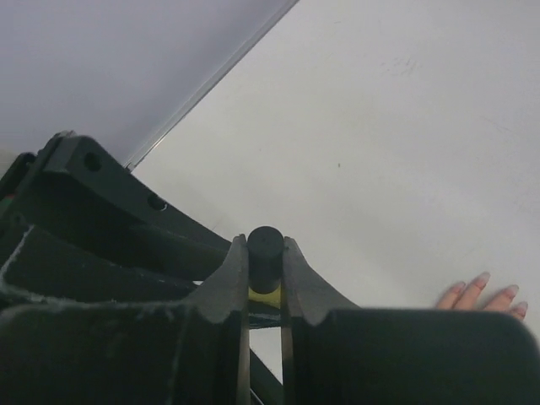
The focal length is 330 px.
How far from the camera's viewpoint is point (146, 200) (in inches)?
5.87

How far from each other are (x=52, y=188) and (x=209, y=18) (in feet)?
1.88

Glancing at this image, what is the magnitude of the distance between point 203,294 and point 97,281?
0.06 metres

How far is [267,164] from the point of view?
1.704ft

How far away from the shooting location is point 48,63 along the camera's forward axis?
0.47 m

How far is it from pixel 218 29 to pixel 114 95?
0.23 meters

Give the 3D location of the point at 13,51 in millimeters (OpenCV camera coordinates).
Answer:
(-345, -207, 437)

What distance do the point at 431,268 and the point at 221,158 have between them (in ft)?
1.16

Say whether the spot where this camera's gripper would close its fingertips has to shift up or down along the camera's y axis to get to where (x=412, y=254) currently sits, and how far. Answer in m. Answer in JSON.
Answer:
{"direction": "down", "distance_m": 0.043}

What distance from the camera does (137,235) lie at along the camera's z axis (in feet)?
0.51

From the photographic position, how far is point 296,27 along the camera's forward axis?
0.61 m

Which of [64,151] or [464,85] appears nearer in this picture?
[64,151]

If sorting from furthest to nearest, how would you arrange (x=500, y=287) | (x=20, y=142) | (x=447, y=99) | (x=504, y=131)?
1. (x=20, y=142)
2. (x=447, y=99)
3. (x=504, y=131)
4. (x=500, y=287)

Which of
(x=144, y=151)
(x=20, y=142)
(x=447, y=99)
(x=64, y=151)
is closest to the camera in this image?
(x=64, y=151)

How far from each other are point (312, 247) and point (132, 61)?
0.42 m

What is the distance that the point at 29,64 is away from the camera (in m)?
0.46

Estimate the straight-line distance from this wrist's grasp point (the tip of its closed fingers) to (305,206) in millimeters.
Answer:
332

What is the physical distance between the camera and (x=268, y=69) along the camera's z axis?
59.0 centimetres

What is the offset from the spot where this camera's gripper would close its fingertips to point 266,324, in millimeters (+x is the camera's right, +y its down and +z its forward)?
(-1, 41, 13)

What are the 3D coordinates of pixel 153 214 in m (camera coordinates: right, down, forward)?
(-0.053, 0.004, 0.149)

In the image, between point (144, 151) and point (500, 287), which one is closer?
point (500, 287)

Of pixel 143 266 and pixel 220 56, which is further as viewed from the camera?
pixel 220 56

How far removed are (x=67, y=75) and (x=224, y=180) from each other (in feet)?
0.93

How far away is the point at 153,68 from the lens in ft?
1.89

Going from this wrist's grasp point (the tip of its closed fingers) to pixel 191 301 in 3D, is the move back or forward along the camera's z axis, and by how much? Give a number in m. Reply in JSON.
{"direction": "back", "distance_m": 0.070}

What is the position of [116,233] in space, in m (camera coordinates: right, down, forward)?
(-0.072, 0.013, 0.154)

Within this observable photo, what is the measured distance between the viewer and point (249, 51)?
62.4cm
